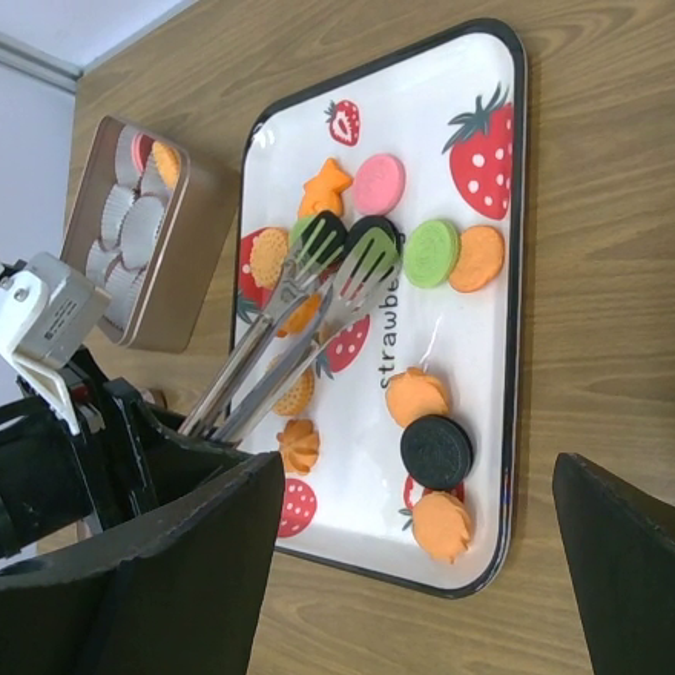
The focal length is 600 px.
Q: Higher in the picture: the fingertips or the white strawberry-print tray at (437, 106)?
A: The white strawberry-print tray at (437, 106) is higher in the picture.
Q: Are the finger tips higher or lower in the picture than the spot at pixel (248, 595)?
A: The finger tips are higher in the picture.
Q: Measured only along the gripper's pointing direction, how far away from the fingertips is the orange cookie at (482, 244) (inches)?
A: Something like 8.1 in.
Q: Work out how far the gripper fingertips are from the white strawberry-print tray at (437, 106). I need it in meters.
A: Roughly 0.318 m.
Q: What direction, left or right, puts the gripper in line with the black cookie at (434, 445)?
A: That's right.
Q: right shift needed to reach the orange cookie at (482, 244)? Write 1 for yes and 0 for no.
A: 1
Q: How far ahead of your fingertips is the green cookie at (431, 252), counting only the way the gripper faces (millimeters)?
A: The green cookie at (431, 252): 218 mm.
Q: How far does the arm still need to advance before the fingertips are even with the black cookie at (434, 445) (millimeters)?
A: Around 110 mm to go.
